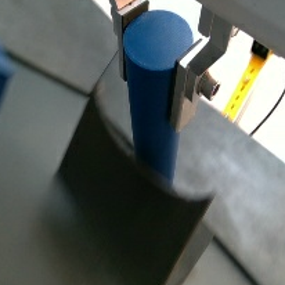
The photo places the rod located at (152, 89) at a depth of 0.121 m.
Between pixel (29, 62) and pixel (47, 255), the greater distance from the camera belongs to pixel (29, 62).
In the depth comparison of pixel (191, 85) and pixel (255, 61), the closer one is pixel (191, 85).
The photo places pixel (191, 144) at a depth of 0.430 m.
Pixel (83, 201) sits 0.179 m from the camera.
